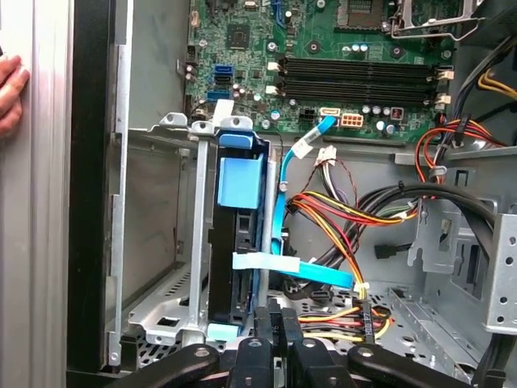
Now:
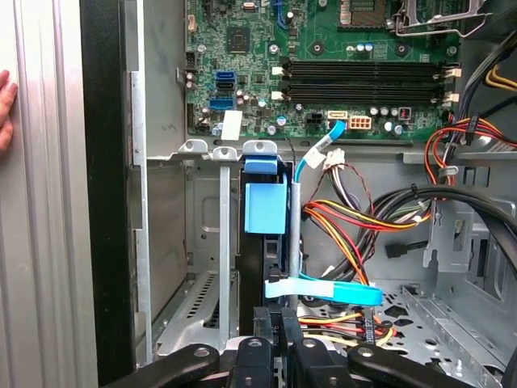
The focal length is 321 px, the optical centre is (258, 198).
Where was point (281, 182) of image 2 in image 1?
[256, 159]
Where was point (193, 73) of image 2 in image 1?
[193, 65]
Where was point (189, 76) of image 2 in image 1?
[189, 68]
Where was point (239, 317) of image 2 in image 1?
[209, 291]
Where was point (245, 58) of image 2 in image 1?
[243, 54]
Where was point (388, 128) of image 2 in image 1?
[380, 127]
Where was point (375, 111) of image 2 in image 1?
[367, 109]
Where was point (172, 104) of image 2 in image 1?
[170, 93]
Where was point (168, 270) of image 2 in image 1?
[153, 251]
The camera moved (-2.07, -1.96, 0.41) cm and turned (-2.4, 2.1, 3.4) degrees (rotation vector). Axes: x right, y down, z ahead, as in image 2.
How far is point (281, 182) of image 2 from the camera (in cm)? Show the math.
Match in image 1: (256, 159)
Lens distortion: small
Corrected for the turn = (256, 159) rotated by (2.4, -2.1, -3.4) degrees = (241, 146)
Shift in x = 241 − 281 = -40 px
Pixels from centre = 241 − 258 = -17 px
Depth = (focal length × move right − pixels from centre × move ahead) / shift = (321 × (-2.07) − (-17) × 0.41) / (-40) = (-664.47 − (-6.97)) / (-40) = -657.5 / (-40) = 16.4 cm
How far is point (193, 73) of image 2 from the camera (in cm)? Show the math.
Match in image 1: (193, 65)
Lens distortion: small
Corrected for the turn = (193, 65) rotated by (2.4, -2.1, -3.4) degrees = (171, 52)
Shift in x = 171 − 193 = -22 px
Pixels from centre = 171 − 258 = -87 px
Depth = (focal length × move right − pixels from centre × move ahead) / shift = (321 × (-2.07) − (-87) × 0.41) / (-22) = (-664.47 − (-35.67)) / (-22) = -628.8 / (-22) = 28.6 cm
